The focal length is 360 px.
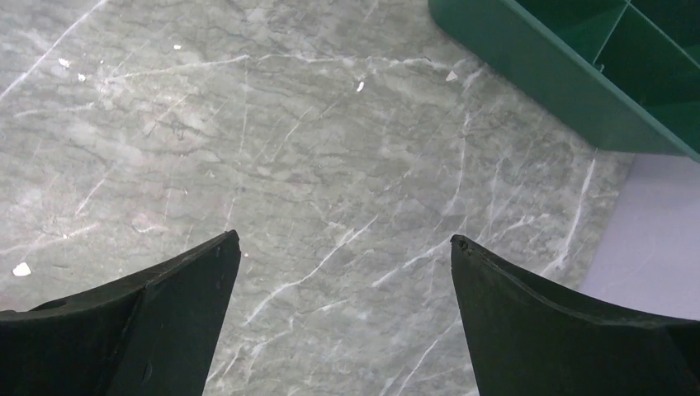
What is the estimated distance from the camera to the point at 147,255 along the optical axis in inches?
9.96

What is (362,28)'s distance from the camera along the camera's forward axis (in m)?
0.266

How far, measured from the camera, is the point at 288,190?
0.268m

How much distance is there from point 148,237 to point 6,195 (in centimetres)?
8.9

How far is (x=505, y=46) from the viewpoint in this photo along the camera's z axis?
24.2 cm

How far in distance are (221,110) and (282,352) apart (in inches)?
7.49

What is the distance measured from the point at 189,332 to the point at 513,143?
0.921ft

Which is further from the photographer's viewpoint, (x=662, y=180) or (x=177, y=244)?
(x=662, y=180)

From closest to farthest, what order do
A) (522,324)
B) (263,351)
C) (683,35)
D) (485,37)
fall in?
(522,324)
(485,37)
(263,351)
(683,35)

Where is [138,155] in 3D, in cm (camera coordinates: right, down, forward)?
(-15.0, -2.8, 24.4)

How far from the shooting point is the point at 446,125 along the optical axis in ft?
0.944

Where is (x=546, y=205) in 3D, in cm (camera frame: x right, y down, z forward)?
(16.8, 0.8, 31.5)

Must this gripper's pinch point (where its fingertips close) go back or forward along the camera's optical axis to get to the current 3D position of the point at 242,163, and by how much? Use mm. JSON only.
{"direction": "forward", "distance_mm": 110}

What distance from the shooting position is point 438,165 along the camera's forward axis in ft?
0.952

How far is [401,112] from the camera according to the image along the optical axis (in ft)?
0.916

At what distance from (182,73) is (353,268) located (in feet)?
0.619

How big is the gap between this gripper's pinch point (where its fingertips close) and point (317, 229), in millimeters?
129

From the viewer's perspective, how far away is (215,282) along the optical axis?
0.409ft

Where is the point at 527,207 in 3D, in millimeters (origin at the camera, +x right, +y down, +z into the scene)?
(150, 10, 311)

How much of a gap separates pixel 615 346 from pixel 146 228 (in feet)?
0.892

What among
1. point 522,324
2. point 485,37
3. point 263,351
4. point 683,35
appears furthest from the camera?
point 683,35

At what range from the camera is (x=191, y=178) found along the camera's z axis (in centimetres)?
25.3

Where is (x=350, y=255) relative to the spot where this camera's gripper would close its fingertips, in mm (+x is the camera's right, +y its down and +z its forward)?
(1, 28, 134)

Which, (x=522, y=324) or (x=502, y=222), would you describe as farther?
(x=502, y=222)

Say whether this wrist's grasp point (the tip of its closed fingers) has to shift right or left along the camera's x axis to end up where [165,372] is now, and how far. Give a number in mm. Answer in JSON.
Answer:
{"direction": "left", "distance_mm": 44}

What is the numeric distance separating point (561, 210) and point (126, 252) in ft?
1.160

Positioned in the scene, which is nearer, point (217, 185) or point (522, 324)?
point (522, 324)
